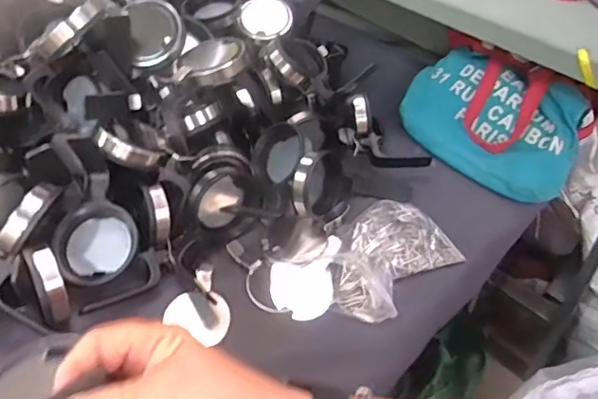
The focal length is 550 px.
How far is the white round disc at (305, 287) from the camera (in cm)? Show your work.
Edges: (269, 291), (333, 291)
True span ≈ 6.0 cm
Apparent span = 333 - 269 = 64 px
Distance = focal length × true span / apparent span = 550 × 6.0 / 64 = 51.6 cm
